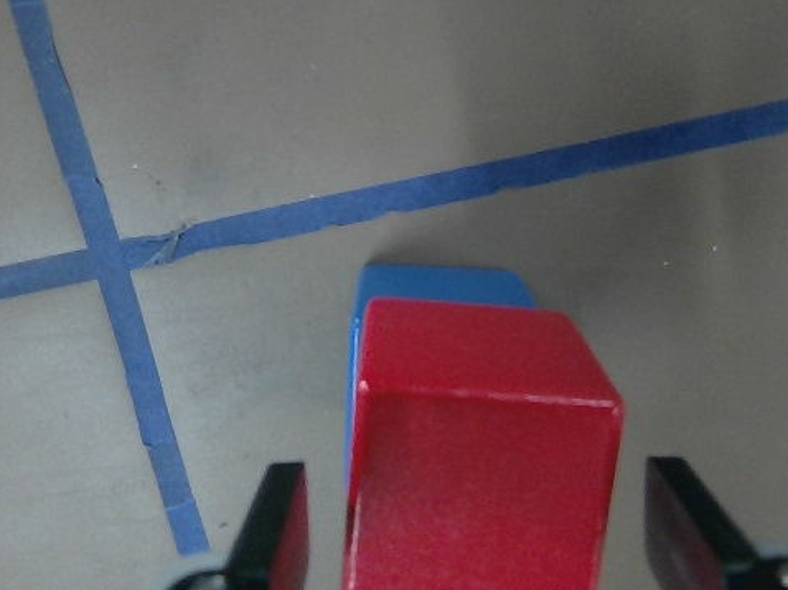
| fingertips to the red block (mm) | 24 |
